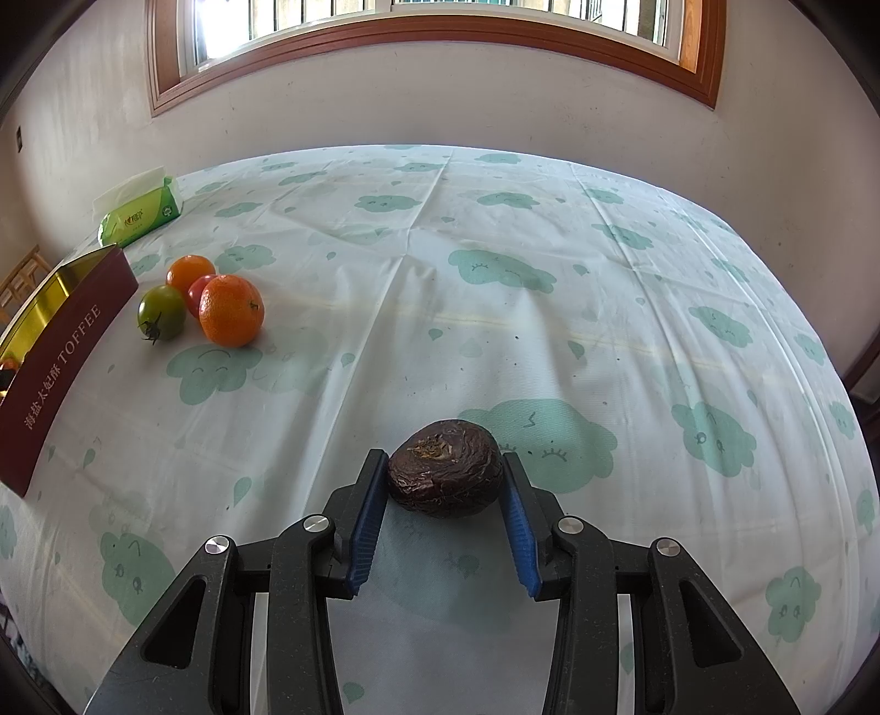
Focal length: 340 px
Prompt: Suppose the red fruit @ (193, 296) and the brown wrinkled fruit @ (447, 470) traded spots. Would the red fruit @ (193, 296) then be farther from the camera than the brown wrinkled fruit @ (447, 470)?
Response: no

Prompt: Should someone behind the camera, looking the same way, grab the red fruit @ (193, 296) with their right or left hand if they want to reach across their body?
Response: right

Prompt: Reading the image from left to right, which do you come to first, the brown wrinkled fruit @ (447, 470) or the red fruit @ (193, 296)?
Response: the red fruit

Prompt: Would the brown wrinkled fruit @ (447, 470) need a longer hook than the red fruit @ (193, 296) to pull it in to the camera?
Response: no

